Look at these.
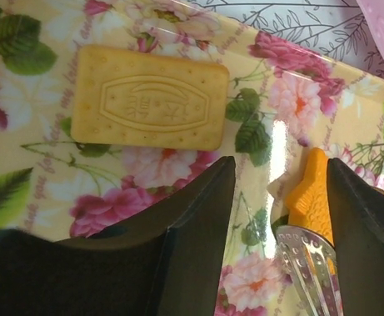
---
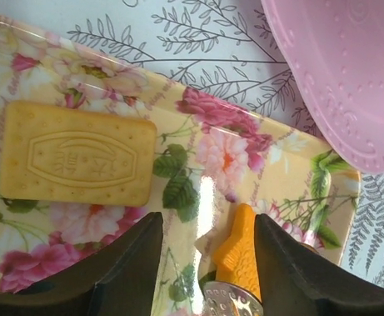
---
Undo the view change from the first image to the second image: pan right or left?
Left.
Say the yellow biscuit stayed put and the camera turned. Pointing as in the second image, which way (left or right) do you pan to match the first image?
Left.
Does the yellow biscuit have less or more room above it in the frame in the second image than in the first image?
More.
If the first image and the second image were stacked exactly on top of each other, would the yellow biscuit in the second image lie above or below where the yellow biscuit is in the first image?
Below.
